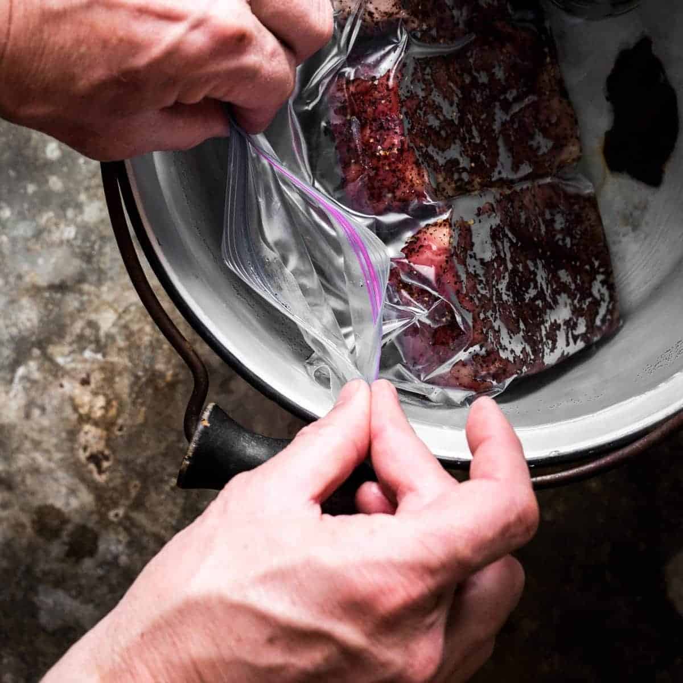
- Before I do anything, I need to know how wide the marinated meat piece located at (x=506, y=288) is. Measure in cm. Digits only.
= 10.2
- Looking at this photo, what's the depth of the purple zipper seal (cm)? Digits only.
= 51.7
- Please tell me the depth of the marinated meat piece located at (x=506, y=288) as seen from the camera. Measure in cm. Digits only.
= 55.9
